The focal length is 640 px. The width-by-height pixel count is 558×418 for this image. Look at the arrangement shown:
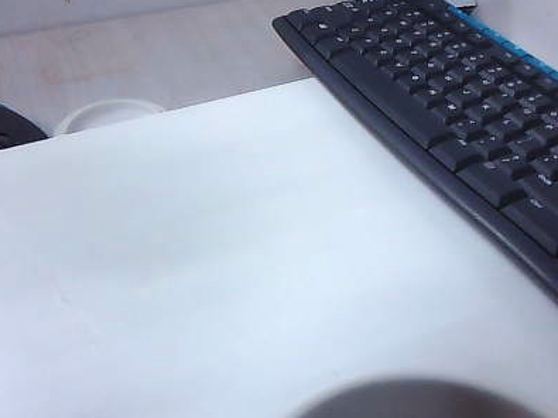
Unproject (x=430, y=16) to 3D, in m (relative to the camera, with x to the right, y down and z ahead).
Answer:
(0.115, -0.147, 0.481)

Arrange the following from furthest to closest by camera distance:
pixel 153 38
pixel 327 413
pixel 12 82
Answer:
1. pixel 153 38
2. pixel 12 82
3. pixel 327 413

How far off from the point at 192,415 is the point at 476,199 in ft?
0.569

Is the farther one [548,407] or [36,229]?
[36,229]

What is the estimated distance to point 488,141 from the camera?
35.6cm

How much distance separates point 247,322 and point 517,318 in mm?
126

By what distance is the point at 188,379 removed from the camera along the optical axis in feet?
0.913

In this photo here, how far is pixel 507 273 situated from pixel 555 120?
0.112 metres

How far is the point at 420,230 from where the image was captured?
341 mm

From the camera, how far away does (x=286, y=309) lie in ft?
0.998

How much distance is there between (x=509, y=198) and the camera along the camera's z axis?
0.322m

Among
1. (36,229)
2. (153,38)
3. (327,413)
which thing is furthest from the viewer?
(153,38)

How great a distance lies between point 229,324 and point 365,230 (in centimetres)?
9.1

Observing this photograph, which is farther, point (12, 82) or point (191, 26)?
point (191, 26)

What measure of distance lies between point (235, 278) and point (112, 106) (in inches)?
9.87

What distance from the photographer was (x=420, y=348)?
0.939 ft

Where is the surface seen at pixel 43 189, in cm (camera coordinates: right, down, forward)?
(-13.1, -1.1, 36.9)

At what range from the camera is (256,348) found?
288 millimetres

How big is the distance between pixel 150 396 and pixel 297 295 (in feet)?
0.263

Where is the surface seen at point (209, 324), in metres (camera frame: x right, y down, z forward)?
(-0.031, 0.053, 0.299)

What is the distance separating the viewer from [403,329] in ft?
0.966

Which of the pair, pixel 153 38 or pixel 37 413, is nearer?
pixel 37 413

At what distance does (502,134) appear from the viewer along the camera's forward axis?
0.363 m
